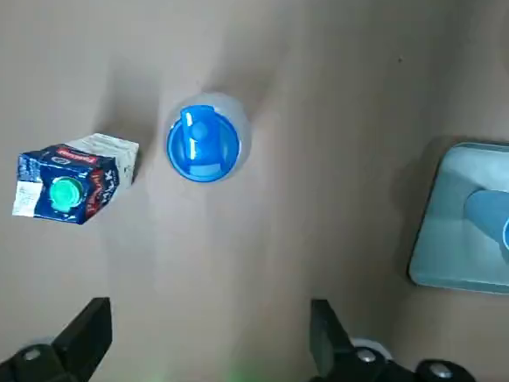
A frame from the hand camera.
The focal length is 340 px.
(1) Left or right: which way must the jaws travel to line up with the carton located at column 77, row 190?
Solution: Pretty sure it's left.
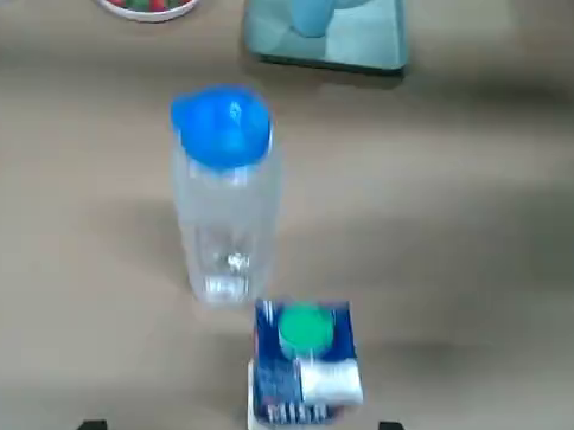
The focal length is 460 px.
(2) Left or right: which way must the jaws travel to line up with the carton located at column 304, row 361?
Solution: Pretty sure it's right.
